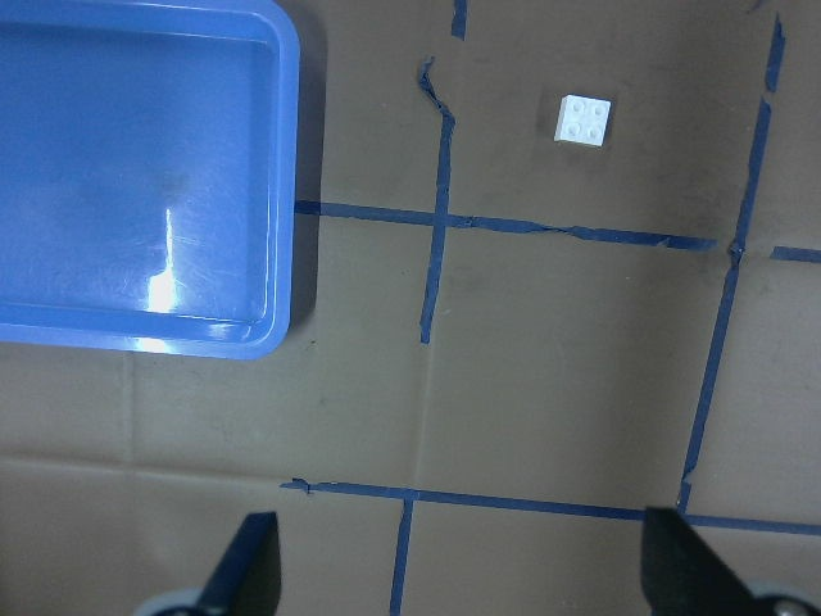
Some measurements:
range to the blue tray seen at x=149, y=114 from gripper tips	42 cm
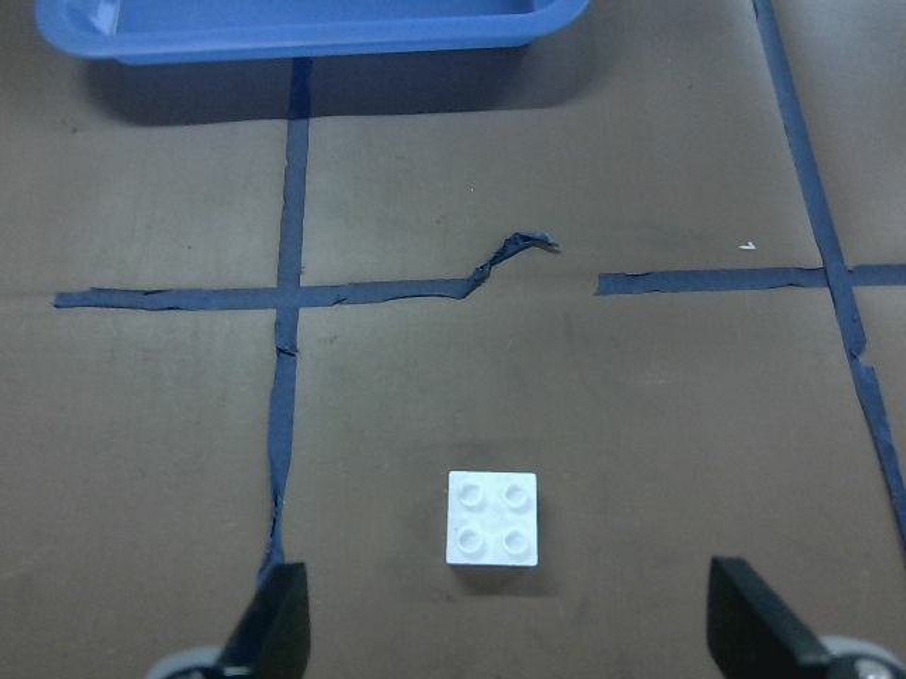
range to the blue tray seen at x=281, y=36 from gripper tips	26 cm
